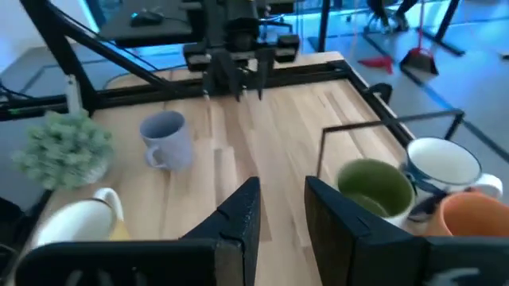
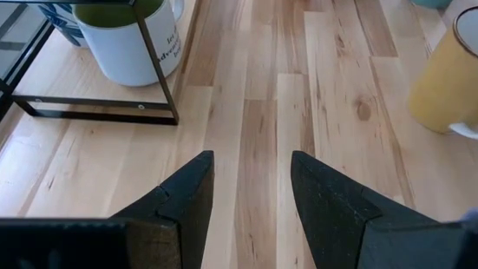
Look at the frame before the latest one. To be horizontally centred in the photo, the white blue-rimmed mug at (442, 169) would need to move left.
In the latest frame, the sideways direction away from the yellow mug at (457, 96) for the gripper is left.
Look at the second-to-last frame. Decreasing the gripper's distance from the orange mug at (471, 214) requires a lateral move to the right.
